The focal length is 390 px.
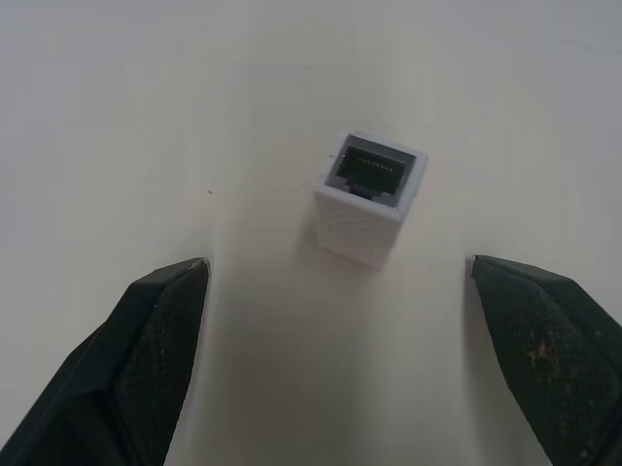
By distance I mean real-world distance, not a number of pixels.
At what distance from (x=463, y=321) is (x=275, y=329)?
4.8 cm

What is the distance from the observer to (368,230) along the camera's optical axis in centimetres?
8.5

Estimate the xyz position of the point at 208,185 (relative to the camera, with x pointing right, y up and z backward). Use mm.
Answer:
(-31, 15, -116)

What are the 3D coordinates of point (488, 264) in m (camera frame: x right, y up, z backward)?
(0.043, -0.007, -0.091)

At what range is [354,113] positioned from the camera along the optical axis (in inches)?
4.80

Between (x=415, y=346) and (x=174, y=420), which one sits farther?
(x=415, y=346)

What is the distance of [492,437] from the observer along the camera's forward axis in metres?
0.088

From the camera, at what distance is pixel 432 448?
8.8 cm

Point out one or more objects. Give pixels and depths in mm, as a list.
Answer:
- white coupler (371, 198): 79 mm

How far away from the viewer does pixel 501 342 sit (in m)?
0.085

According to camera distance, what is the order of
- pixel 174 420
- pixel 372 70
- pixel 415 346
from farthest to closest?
1. pixel 372 70
2. pixel 415 346
3. pixel 174 420

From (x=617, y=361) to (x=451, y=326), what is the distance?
43mm

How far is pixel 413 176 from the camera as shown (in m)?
0.077

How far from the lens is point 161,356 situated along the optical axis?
7.0 centimetres

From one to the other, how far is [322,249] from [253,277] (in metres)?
0.020

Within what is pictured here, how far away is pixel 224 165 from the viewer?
0.388ft

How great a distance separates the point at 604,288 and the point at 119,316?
0.114 meters

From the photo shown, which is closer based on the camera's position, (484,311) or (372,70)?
(484,311)
